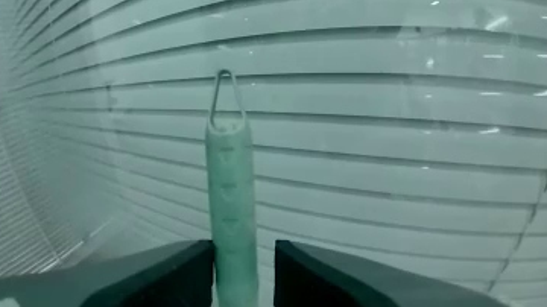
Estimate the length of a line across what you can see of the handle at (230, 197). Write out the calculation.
True size ~ 2.0 cm
Opposite edges: (209, 198), (255, 196)
Size in the image = sqrt((255 - 209)**2 + (198 - 196)**2) = 46 px
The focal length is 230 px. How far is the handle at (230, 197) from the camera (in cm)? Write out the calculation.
Depth = focal length * true size / size in the image = 230 * 2.0 / 46 = 10.0 cm
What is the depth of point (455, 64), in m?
0.082
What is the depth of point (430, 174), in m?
0.101
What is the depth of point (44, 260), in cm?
65.6
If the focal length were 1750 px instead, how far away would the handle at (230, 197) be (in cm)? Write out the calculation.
Depth = focal length * true size / size in the image = 1750 * 2.0 / 46 = 76.1 cm
